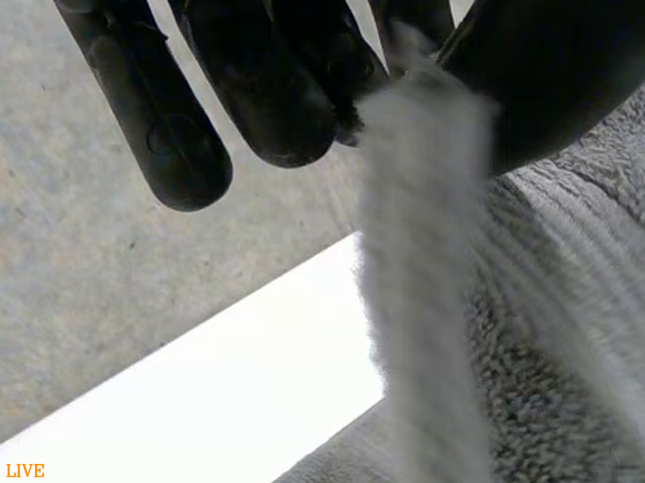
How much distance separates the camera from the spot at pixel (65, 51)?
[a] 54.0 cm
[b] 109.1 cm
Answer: [a]
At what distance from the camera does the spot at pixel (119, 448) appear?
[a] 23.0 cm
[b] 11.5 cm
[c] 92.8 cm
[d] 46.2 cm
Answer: [d]
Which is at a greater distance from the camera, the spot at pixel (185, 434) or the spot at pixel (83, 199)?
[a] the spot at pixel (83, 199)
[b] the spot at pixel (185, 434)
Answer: [a]
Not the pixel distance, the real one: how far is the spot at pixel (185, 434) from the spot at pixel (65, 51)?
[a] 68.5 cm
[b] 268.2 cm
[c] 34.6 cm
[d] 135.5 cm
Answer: [c]
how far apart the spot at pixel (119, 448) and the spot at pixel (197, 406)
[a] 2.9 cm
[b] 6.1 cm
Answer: [b]
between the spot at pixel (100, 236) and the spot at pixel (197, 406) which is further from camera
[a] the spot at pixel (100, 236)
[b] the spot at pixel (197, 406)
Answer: [a]
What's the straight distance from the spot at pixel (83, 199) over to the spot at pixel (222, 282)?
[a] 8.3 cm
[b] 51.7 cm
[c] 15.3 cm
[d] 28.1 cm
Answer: [c]
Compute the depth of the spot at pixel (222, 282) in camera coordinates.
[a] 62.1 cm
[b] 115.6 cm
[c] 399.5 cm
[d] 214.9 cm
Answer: [a]
